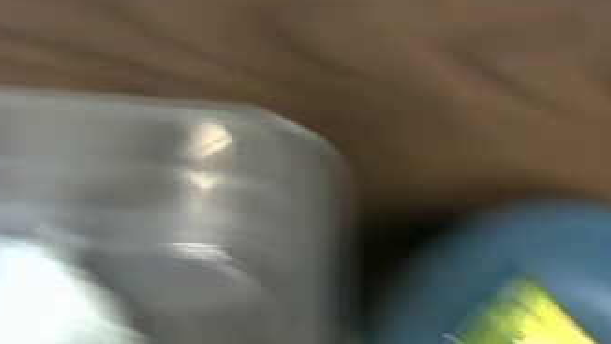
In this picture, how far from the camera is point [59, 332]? about 22.7 cm
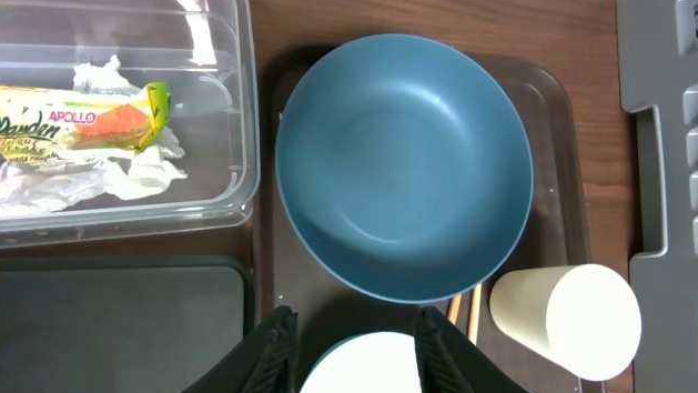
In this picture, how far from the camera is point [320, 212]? about 28.5 cm
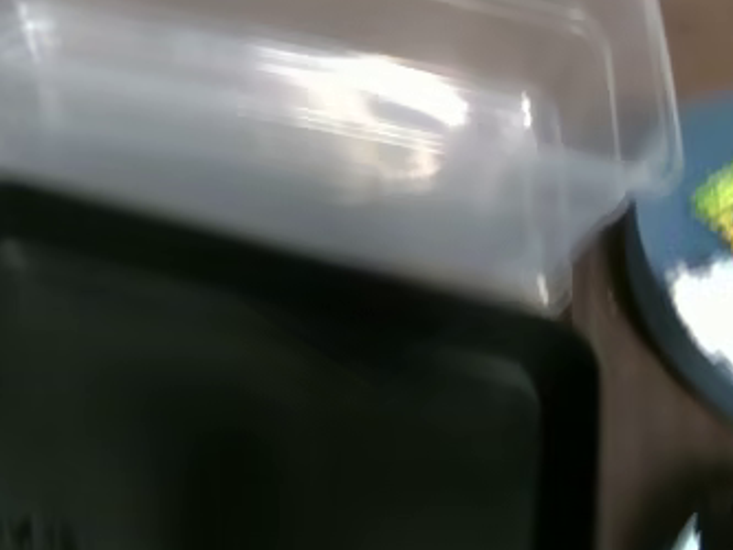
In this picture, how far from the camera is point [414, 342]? about 31.9 cm
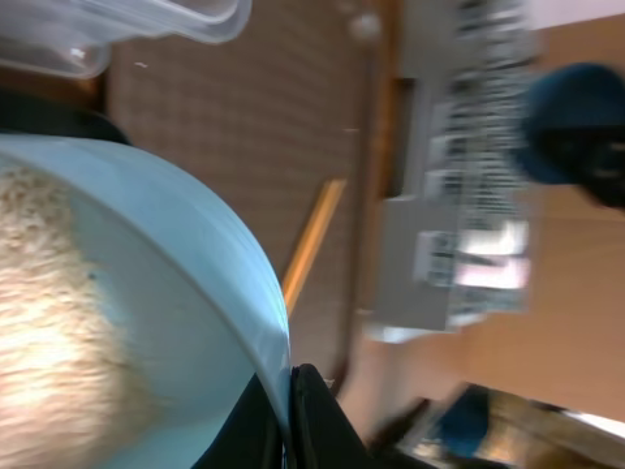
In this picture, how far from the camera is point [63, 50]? about 19.6 cm
